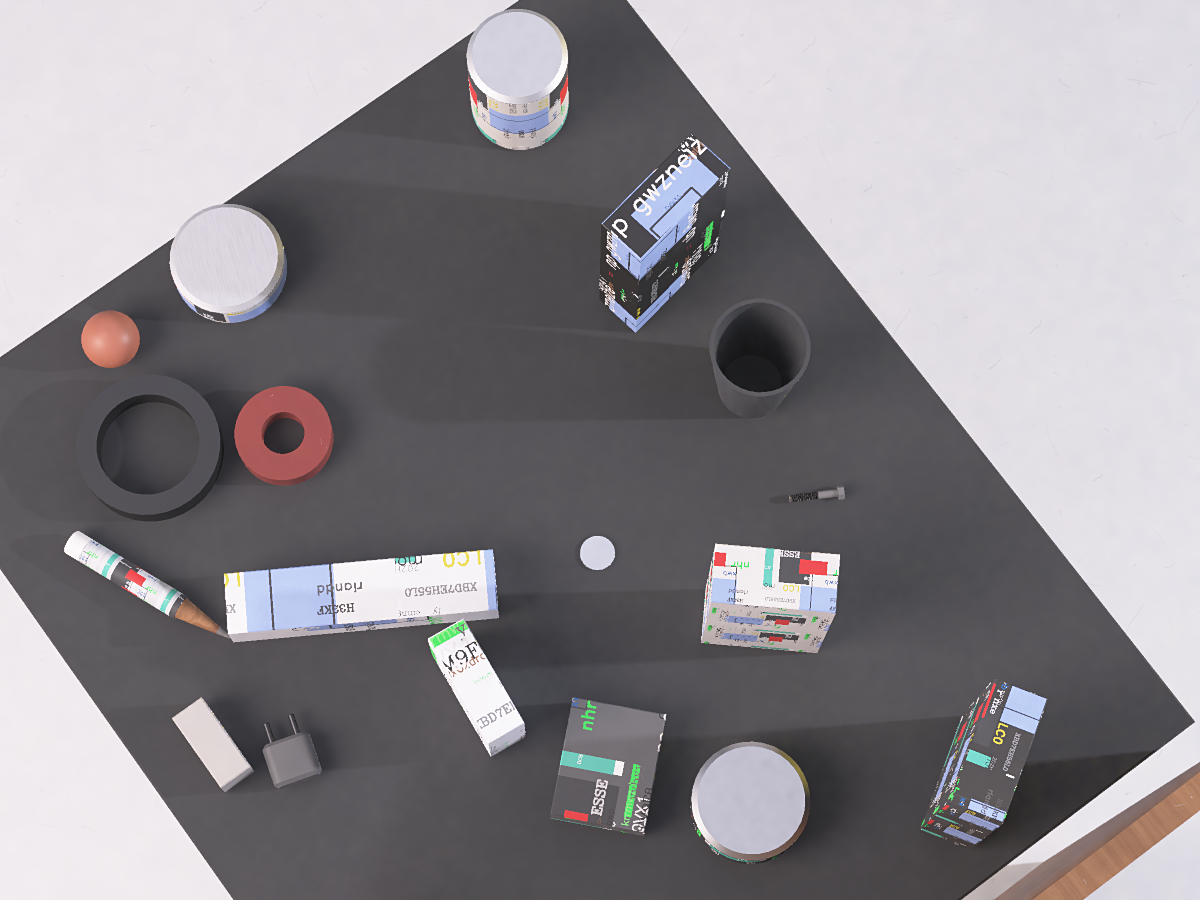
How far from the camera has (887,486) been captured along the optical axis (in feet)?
7.310

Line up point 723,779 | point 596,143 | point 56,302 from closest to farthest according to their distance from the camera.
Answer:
point 723,779
point 596,143
point 56,302

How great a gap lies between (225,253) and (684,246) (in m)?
0.347

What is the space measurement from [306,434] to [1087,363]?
1215 millimetres

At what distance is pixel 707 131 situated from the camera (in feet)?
7.517

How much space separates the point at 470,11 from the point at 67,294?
0.533 metres

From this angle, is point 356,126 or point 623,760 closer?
point 623,760

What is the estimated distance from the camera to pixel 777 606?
203.6 centimetres

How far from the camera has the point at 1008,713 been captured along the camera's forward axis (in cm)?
201.1

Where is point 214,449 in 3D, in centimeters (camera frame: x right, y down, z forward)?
(-28.4, 0.0, 220.6)

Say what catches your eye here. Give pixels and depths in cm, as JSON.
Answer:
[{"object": "box", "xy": [361, 595], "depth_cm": 216.9}, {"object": "coin", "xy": [597, 553], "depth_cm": 221.3}]

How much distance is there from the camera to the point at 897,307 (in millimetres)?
3192

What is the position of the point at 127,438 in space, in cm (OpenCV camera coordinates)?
(-35.2, -0.9, 223.3)

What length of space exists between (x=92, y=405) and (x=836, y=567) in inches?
22.58

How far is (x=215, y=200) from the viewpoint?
3.215m

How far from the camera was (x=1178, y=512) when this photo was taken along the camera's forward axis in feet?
10.312

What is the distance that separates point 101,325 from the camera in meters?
2.209

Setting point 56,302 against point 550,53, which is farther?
point 56,302
